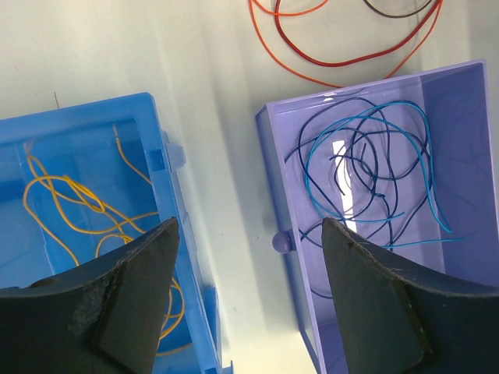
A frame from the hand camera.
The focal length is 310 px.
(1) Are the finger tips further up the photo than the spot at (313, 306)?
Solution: yes
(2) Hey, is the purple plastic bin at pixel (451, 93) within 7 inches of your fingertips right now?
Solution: no
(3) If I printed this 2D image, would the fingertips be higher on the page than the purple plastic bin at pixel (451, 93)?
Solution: no
